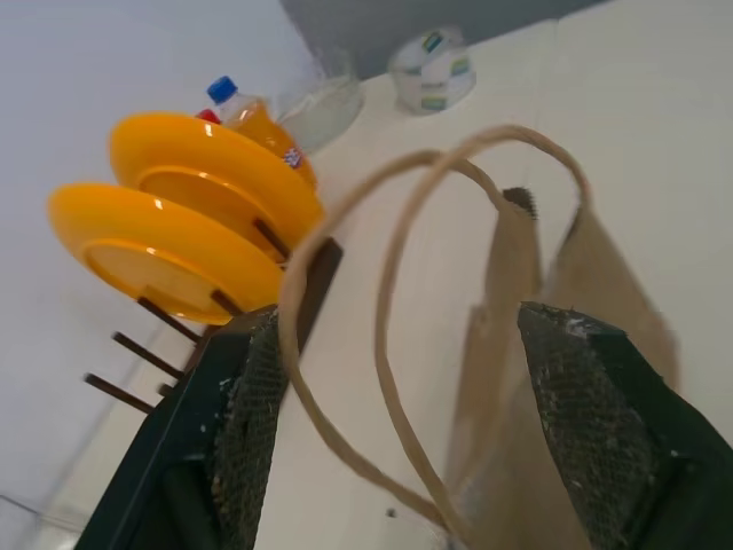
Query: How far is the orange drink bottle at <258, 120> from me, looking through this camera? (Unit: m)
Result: 0.481
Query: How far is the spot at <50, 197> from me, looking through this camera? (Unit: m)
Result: 0.290
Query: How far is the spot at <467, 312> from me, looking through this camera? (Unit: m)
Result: 0.329
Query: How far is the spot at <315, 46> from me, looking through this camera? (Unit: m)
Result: 0.749
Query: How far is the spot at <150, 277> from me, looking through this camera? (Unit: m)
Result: 0.342
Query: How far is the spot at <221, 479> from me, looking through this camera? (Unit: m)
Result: 0.062
